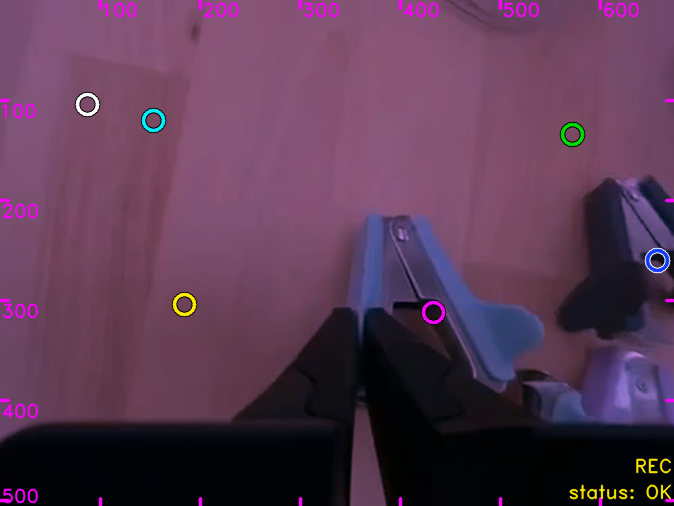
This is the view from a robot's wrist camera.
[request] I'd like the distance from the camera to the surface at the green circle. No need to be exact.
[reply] 17 cm.
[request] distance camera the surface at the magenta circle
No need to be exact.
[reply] Its depth is about 13 cm.
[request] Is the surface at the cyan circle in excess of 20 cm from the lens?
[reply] No.
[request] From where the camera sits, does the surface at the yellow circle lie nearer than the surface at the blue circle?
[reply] Yes.
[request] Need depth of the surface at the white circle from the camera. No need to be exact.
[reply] 13 cm.
